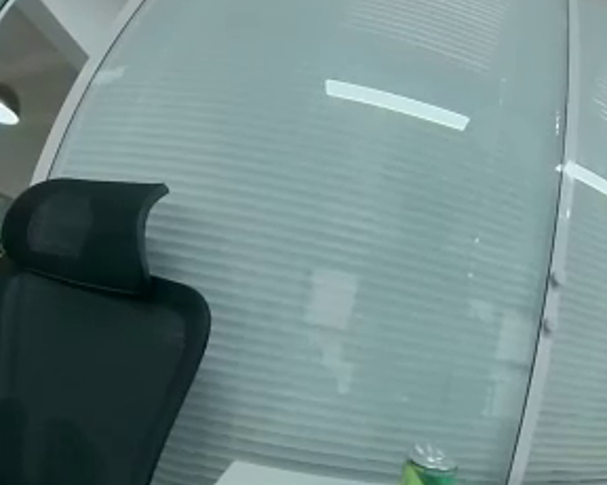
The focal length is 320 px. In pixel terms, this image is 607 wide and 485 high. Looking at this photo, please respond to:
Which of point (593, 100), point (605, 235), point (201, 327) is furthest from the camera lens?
point (593, 100)

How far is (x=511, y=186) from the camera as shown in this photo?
0.55 m

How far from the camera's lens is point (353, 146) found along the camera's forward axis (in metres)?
0.62

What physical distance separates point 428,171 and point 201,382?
1.841 feet

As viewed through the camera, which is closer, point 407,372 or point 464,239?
point 407,372

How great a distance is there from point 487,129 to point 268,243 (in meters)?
0.48

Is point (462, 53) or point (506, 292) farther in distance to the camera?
point (462, 53)

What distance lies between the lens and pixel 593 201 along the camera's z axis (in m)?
0.52

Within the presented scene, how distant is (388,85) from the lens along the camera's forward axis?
0.64 metres

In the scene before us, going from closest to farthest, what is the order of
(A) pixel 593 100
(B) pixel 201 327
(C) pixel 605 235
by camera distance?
(B) pixel 201 327 → (C) pixel 605 235 → (A) pixel 593 100

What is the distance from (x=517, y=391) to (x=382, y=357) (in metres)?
0.27

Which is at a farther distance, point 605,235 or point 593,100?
point 593,100

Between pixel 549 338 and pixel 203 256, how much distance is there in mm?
660

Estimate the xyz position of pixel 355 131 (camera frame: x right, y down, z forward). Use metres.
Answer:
(0.088, -0.212, 0.624)

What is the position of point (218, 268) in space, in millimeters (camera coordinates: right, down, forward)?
(-150, 43, 597)

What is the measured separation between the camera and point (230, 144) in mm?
655

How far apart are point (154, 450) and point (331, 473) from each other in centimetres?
29.6

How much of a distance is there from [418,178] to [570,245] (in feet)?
1.12

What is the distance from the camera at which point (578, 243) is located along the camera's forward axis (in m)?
0.50

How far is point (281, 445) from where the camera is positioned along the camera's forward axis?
501mm

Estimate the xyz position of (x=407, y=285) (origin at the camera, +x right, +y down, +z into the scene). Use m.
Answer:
(0.178, 0.071, 0.536)

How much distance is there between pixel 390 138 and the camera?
61.1cm

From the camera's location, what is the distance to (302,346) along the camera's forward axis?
0.54 metres
